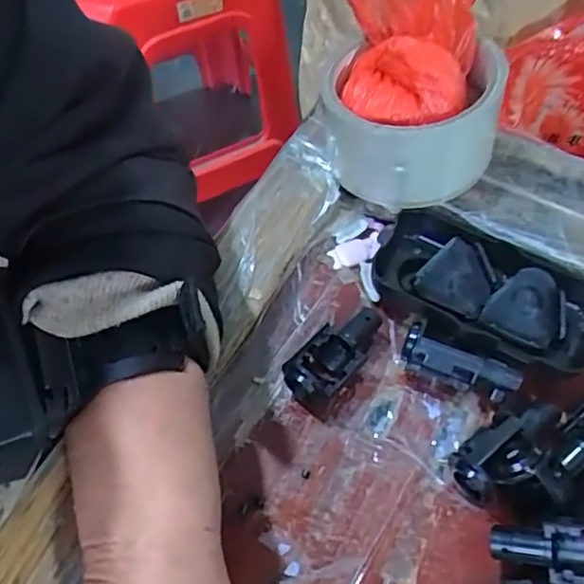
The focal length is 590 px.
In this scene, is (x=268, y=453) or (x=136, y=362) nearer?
(x=136, y=362)

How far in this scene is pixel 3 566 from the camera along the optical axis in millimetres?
226

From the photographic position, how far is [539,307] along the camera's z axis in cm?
28.5

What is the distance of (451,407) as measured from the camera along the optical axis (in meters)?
0.278

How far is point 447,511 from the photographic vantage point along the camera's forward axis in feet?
0.832

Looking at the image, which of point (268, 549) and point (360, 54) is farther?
point (360, 54)

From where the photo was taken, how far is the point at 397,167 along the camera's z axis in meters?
0.270

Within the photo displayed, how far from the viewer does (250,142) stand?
112.8 cm

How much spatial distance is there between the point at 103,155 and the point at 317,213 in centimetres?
12.2

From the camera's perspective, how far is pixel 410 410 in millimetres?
275

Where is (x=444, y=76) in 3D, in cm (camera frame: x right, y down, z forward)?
(7.0, -10.0, 27.2)

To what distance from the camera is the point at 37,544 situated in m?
0.230

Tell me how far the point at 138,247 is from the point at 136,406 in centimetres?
6.0

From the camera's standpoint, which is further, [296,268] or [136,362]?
[296,268]

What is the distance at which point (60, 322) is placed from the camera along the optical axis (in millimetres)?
210

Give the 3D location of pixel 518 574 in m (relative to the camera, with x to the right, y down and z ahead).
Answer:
(0.087, 0.109, 0.228)

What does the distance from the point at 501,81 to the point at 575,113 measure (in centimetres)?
34.4

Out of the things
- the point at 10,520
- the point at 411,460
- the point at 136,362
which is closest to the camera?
the point at 136,362

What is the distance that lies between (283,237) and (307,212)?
0.072ft

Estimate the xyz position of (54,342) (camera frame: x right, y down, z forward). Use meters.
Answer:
(-0.087, 0.019, 0.216)

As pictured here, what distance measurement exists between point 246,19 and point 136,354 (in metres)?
0.863

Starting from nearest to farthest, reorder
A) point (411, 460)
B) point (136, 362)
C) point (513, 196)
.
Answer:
point (136, 362), point (411, 460), point (513, 196)

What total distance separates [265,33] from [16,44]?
0.821 m
